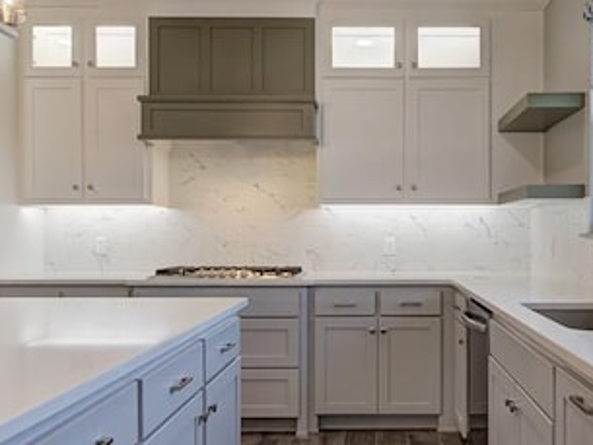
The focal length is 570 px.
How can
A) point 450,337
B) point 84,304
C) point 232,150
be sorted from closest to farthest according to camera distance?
point 84,304
point 450,337
point 232,150

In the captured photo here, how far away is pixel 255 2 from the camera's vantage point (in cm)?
377

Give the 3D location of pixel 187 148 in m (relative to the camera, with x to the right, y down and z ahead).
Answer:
(-0.73, -0.51, 4.17)

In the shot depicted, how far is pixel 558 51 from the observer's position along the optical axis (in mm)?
3220

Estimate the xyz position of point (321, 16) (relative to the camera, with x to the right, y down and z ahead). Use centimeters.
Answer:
(18, -133, 375)

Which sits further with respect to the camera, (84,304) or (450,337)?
(450,337)

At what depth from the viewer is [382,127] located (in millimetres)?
3681

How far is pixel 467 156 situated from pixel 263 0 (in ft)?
5.38

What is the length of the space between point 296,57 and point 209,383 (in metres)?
2.39

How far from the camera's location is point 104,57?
4029mm

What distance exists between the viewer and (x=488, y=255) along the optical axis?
3.81m

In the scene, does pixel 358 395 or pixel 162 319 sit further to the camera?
pixel 358 395

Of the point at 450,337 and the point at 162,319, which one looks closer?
the point at 162,319

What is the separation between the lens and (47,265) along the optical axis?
426 centimetres

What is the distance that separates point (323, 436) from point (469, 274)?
1409 mm

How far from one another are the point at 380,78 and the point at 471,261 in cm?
139

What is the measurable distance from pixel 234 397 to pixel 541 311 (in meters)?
1.25

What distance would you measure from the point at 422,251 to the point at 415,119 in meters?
0.92

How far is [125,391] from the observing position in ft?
4.38

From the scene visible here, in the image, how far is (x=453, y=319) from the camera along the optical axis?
3302 mm

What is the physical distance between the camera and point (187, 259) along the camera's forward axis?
4166 millimetres

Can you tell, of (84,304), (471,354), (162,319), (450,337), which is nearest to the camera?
(162,319)

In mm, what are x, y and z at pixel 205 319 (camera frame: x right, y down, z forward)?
(-273, 305, 1836)
